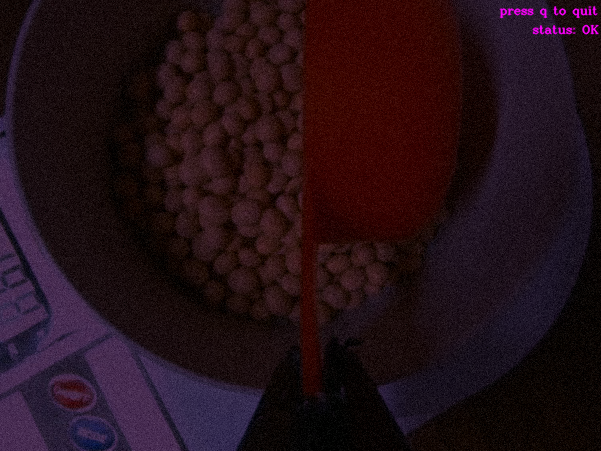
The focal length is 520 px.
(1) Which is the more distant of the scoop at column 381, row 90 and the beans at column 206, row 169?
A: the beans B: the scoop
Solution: A
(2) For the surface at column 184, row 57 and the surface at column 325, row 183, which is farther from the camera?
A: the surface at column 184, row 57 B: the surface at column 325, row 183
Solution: A
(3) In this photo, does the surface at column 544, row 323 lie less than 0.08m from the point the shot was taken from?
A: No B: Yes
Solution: A
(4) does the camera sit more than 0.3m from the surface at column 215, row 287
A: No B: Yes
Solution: A
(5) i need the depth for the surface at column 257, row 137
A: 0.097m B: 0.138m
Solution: B
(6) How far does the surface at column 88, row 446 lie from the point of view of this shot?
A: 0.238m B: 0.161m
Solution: B
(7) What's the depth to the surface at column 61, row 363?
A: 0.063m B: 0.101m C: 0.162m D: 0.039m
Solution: C
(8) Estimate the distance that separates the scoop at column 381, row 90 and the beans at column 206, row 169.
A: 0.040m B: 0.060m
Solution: B
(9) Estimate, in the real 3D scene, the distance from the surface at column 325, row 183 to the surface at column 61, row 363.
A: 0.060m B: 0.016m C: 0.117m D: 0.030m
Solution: C
